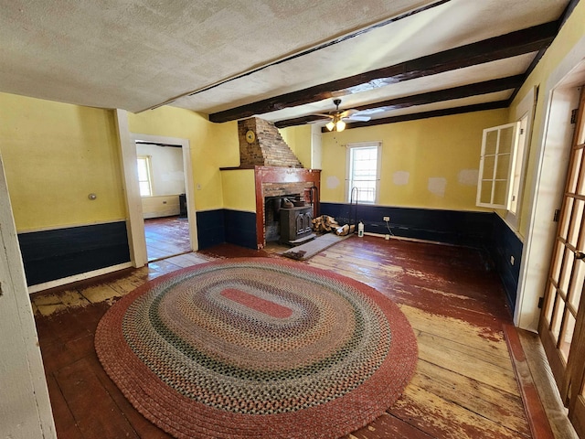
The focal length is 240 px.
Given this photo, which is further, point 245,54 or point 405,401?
point 245,54

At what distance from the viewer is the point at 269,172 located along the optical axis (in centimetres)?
478

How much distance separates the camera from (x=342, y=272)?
3518mm

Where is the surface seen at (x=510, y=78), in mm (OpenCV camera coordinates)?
(2777, -1799, 3102)

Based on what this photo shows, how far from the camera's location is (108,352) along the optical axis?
1.96 metres

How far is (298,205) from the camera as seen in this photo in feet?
17.9

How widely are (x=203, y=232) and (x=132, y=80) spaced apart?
9.33 feet

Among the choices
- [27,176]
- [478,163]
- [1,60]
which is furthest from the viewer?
[478,163]

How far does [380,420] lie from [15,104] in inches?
184

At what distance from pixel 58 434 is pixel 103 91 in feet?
10.3

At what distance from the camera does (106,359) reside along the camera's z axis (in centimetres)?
188

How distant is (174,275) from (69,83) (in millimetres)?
2458

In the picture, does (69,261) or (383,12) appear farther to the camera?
(69,261)

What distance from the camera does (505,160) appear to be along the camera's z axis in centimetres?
344

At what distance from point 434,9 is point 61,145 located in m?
4.29

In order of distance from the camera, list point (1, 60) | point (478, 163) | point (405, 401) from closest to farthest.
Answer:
point (405, 401)
point (1, 60)
point (478, 163)

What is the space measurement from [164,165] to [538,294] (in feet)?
31.3

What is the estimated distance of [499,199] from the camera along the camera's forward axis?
11.9ft

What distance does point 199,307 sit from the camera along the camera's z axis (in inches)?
100

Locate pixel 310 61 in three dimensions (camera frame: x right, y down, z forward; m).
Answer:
(0.19, -1.65, 2.54)

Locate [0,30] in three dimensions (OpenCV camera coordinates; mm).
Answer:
(-1951, -1261, 1627)

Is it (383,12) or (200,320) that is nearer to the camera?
(383,12)

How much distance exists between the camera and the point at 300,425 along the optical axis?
4.48ft
